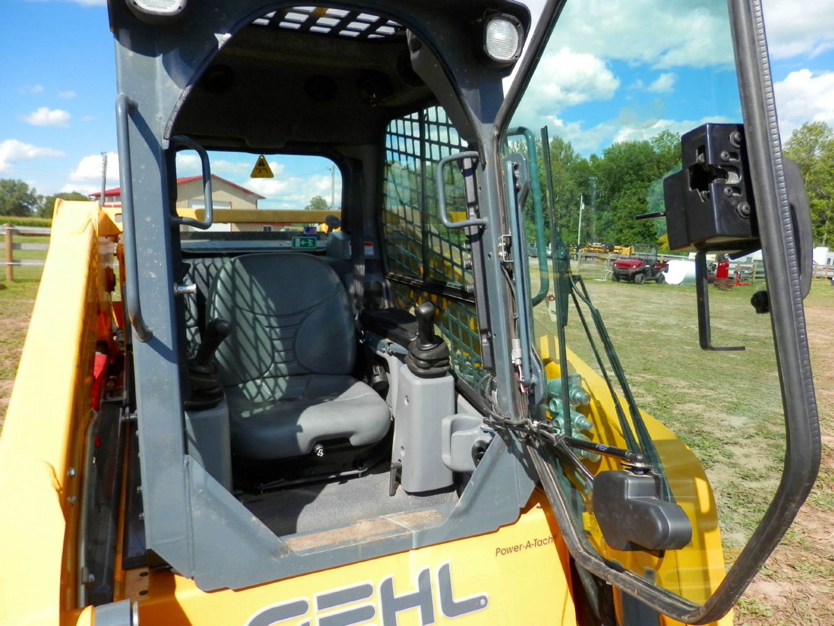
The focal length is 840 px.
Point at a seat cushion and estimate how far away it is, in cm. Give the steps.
Location: (302, 414)
Endpoints: (231, 421), (388, 407)
Apparent size = √((388 − 231)² + (421 − 407)²) = 158 px
Real size ≈ 43.7 cm
Distance from the camera = focal length × real size / apparent size = 840 × 43.7 / 158 = 232.3 cm
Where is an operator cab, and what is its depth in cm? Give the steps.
Location: (333, 305)
Endpoints: (324, 9), (341, 522)
Apparent size = √((341 − 324)² + (522 − 9)²) = 513 px
Real size ≈ 155.7 cm
Distance from the camera = focal length × real size / apparent size = 840 × 155.7 / 513 = 254.9 cm
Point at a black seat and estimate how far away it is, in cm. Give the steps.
Location: (290, 358)
Endpoints: (259, 254), (317, 441)
Apparent size = √((317 − 259)² + (441 − 254)²) = 196 px
Real size ≈ 59.9 cm
Distance from the camera = focal length × real size / apparent size = 840 × 59.9 / 196 = 256.7 cm
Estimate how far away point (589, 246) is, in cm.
168.8
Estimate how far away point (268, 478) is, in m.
2.361
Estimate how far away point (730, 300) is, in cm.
145.4
